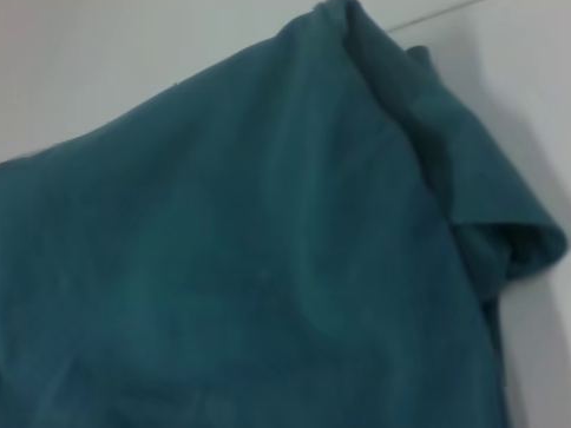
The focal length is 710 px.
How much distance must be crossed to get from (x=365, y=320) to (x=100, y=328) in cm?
12.4

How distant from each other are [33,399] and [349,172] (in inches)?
6.55

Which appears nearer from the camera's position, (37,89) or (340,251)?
(340,251)

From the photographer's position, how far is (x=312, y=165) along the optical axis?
29.9 cm

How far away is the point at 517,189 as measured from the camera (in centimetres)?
25.5

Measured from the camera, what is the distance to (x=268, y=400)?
0.253 m

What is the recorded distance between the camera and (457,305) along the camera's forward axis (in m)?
0.243

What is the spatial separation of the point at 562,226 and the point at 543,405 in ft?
0.205

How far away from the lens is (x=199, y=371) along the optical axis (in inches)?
10.72

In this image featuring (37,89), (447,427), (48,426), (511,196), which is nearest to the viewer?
(447,427)

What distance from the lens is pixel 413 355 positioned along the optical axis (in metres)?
0.236

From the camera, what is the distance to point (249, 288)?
11.07 inches

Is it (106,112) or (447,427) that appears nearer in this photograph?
(447,427)

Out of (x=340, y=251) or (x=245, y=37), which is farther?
(x=245, y=37)

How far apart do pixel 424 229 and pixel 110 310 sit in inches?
5.57

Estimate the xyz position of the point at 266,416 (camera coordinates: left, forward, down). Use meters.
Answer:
(0.007, 0.250, 0.071)

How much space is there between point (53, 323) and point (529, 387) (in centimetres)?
20.7

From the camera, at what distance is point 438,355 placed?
0.234 metres

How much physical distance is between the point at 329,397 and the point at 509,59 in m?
0.157

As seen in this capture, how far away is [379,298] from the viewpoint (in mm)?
250

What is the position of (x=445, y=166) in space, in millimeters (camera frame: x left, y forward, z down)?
(-60, 272, -18)

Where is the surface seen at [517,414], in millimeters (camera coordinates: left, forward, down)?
(-70, 219, 60)

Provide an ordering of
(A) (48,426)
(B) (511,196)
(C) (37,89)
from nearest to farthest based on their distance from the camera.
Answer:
(B) (511,196)
(A) (48,426)
(C) (37,89)
